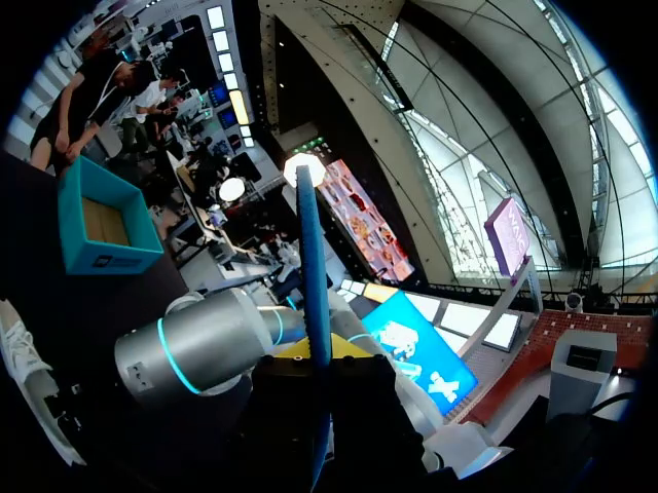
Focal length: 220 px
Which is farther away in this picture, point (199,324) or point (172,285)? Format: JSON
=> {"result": "point (172,285)"}
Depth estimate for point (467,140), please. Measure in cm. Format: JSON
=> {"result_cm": 345}
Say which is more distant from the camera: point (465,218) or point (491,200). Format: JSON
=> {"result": "point (465,218)"}
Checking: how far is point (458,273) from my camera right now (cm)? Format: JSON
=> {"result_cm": 529}
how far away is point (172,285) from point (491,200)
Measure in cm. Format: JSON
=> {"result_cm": 528}
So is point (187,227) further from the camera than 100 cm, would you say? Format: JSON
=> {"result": true}
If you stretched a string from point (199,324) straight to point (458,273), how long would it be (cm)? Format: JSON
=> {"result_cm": 638}
